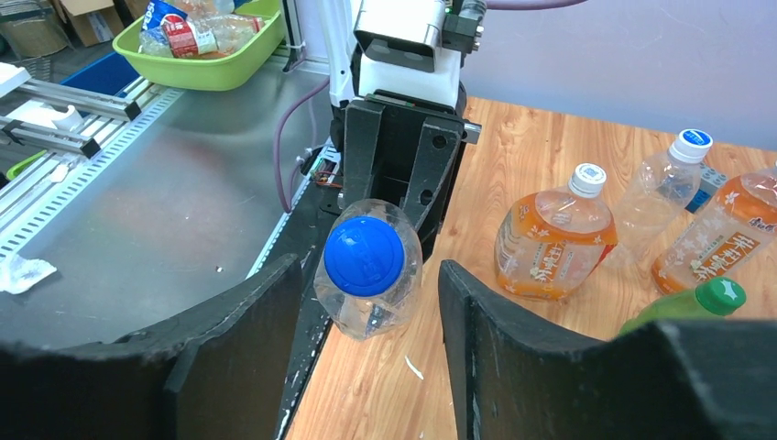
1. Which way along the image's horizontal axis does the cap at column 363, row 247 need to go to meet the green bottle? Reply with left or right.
right
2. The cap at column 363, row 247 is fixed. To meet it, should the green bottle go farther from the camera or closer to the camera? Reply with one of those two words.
closer
